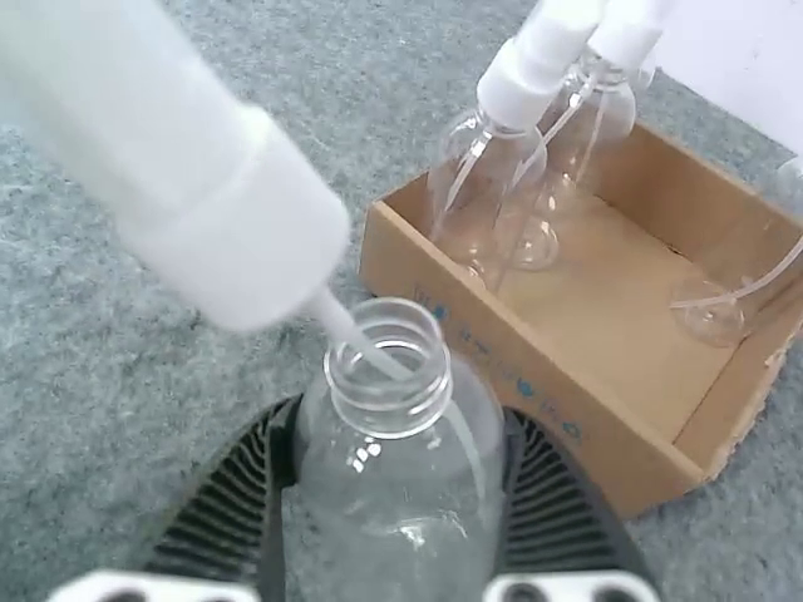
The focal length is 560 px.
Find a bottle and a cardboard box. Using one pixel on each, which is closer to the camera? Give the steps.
Bottle: pixel (399, 457), depth ≈ 10.2 cm
Cardboard box: pixel (579, 345), depth ≈ 27.4 cm
Depths: 10.2 < 27.4
Closer: bottle
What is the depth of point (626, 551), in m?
0.08
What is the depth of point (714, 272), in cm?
30.6
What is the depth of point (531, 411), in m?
0.22
